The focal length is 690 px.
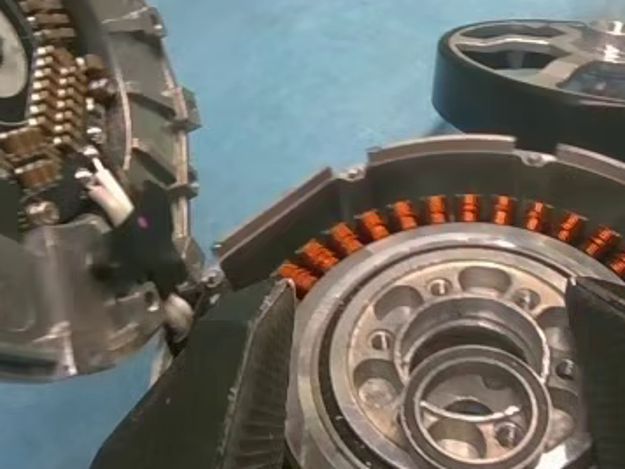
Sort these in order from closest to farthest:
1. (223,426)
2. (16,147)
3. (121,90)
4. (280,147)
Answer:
(223,426) < (16,147) < (121,90) < (280,147)

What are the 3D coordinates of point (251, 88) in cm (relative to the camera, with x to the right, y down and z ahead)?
(-1.9, -4.7, 22.3)

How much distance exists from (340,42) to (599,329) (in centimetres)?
17.1

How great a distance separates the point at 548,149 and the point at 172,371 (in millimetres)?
89

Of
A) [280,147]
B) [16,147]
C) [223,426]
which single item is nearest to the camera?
[223,426]

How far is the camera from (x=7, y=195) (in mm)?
91

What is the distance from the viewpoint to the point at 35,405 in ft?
0.469

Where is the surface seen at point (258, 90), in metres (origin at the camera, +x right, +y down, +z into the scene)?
(-0.017, -0.046, 0.221)

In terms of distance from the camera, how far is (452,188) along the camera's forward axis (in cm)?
12.9

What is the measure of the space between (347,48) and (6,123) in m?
0.155

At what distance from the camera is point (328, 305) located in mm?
112

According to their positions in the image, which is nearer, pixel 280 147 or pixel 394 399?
pixel 394 399

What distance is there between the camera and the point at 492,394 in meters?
0.100

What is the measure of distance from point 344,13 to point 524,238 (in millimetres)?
162

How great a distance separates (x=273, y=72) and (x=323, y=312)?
5.30 inches

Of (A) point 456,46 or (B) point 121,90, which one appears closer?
(B) point 121,90

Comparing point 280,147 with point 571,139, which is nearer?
point 571,139

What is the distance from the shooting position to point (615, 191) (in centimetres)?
12.2

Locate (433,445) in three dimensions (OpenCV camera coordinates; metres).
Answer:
(0.016, 0.028, 0.091)

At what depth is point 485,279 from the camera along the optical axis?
0.369 ft

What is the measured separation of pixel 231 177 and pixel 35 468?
0.292 feet

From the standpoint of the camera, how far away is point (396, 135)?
0.636ft

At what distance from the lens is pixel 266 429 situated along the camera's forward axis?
0.079 m
